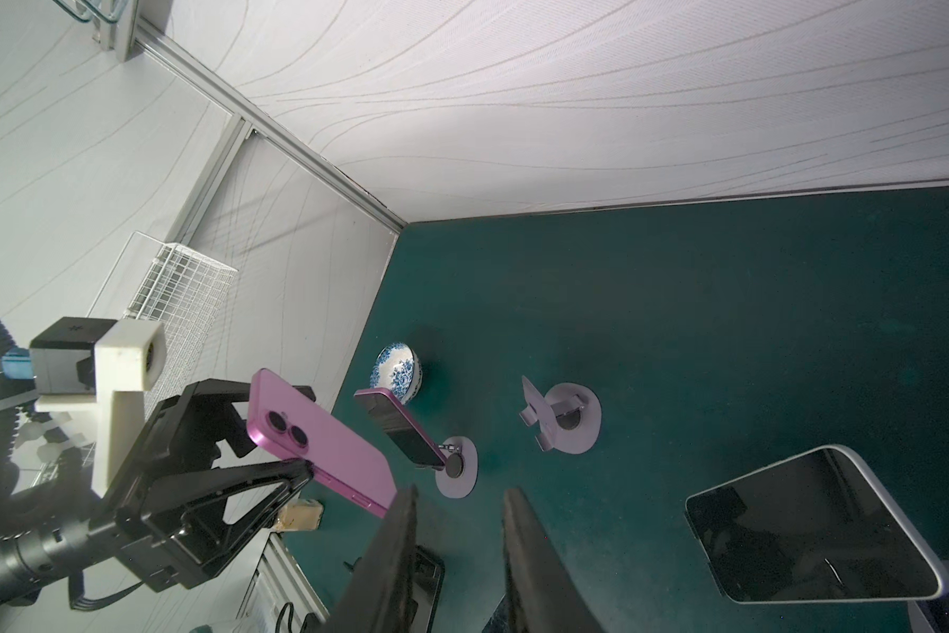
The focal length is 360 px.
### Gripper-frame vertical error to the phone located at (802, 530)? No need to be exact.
15cm down

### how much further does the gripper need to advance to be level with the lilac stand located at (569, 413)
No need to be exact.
29cm

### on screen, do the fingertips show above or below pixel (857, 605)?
above

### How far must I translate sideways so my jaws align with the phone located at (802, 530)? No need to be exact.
23cm right

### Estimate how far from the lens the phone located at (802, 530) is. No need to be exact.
24cm

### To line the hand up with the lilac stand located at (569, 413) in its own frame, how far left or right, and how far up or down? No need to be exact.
15cm right and 23cm down

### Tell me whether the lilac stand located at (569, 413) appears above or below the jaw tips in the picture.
above

